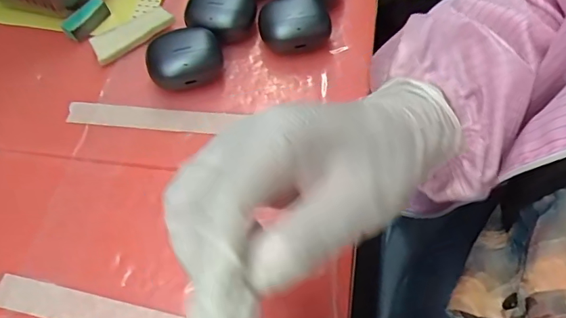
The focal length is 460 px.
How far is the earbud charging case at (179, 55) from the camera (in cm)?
35.2
